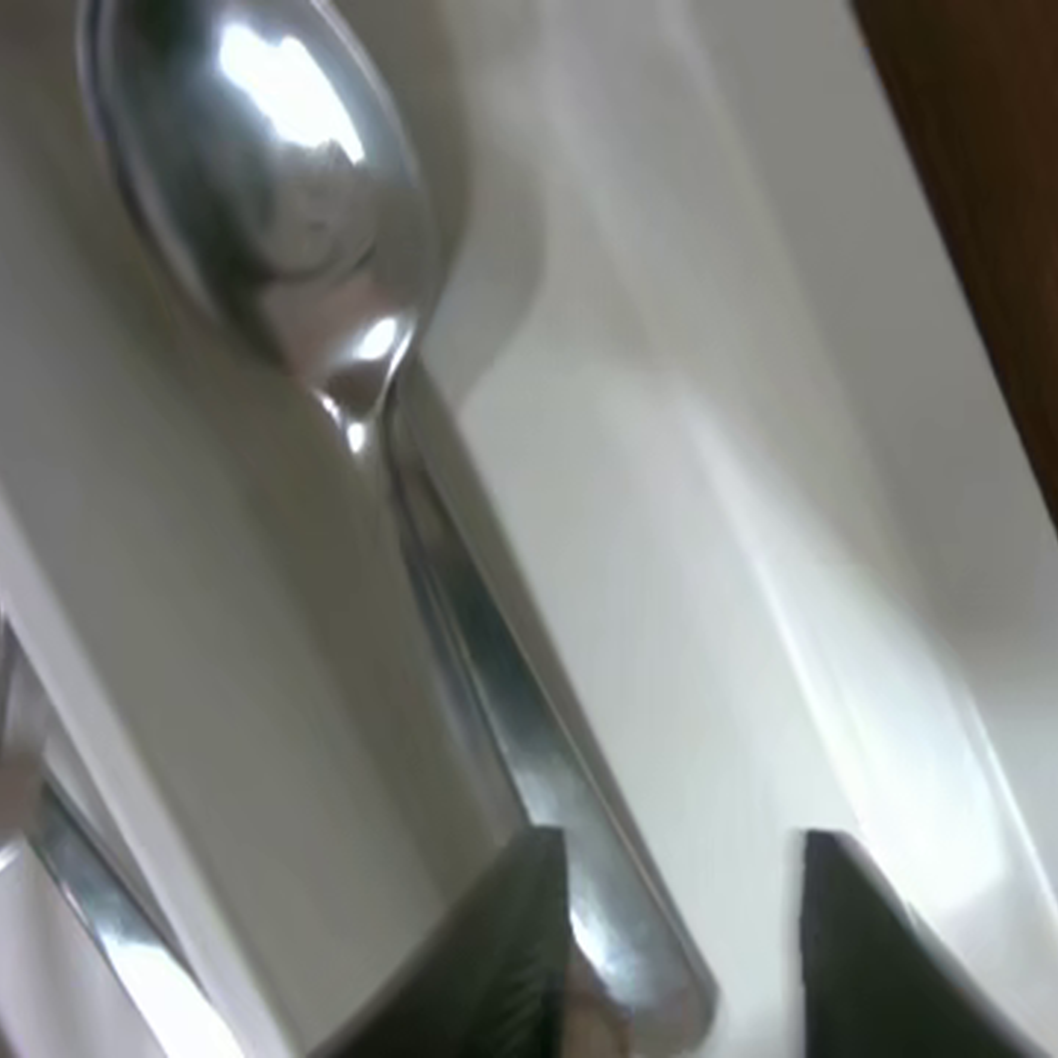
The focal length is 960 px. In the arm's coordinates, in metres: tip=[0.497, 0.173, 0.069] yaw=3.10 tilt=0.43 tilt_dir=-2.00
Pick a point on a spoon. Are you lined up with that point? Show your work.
Spoon: at (242, 107)
Spot straight below the gripper: (602, 712)
Error right in the picture: about -0.056 m
Error up in the picture: about 0.095 m
Picture right, in the arm's axes = (cos(yaw), sin(yaw)) = (cos(3.10), sin(3.10)) = (-0.999, 0.042)
Picture up, in the arm's axes = (-sin(yaw), cos(yaw)) = (-0.042, -0.999)
Move = error right * picture right + error up * picture up = -0.056 * (-0.999, 0.042) + 0.095 * (-0.042, -0.999) = (0.052, -0.097) m
Target = tip + move = (0.497, 0.173) + (0.052, -0.097) = (0.549, 0.076) m
Length of the move = sqrt(0.052^2 + (-0.097)^2) = 0.110 m
Lined up (within 0.02 m)? 0.110 >= 0.02, so no
